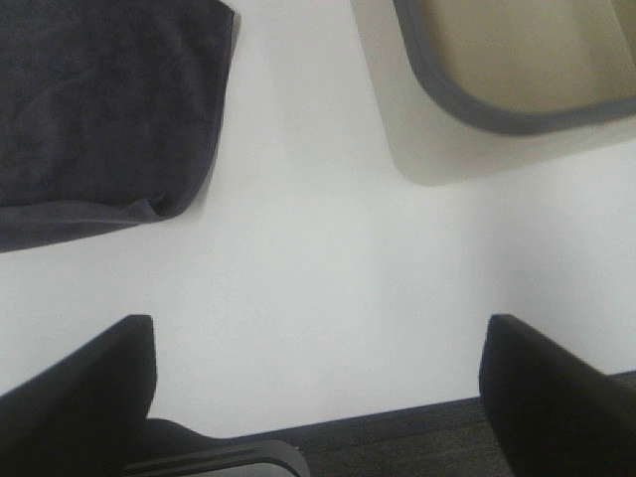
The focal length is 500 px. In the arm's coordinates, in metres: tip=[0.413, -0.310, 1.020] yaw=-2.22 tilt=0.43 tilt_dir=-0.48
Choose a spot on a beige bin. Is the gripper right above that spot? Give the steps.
Beige bin: at (518, 83)
Spot straight below the gripper: (335, 280)
Error right in the picture ≈ 0.151 m
Error up in the picture ≈ 0.166 m
Picture right, in the arm's axes = (cos(yaw), sin(yaw)) = (cos(-2.22), sin(-2.22)) = (-0.605, -0.797)
Picture up, in the arm's axes = (-sin(yaw), cos(yaw)) = (0.797, -0.605)
Move = error right × picture right + error up × picture up = 0.151 × (-0.605, -0.797) + 0.166 × (0.797, -0.605) = (0.041, -0.221) m
Goal = tip + move = (0.413, -0.310) + (0.041, -0.221) = (0.454, -0.531) m
Distance to move = √(0.041² + (-0.221)²) = 0.225 m
Lined up (within 0.02 m)? 0.225 ≥ 0.02, so no
